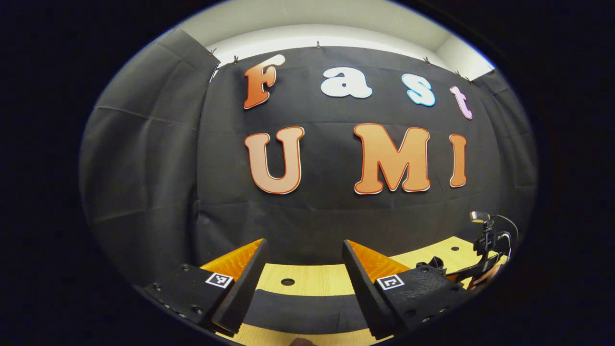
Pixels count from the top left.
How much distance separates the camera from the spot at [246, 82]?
It's roughly 649 mm from the lens.

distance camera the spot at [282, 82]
That's 602 mm.

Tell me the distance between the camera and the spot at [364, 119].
567 mm from the camera.

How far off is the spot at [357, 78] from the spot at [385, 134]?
My estimate is 346 mm.

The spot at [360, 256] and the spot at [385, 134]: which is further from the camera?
My answer is the spot at [385, 134].

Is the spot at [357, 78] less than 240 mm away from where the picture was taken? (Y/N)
N

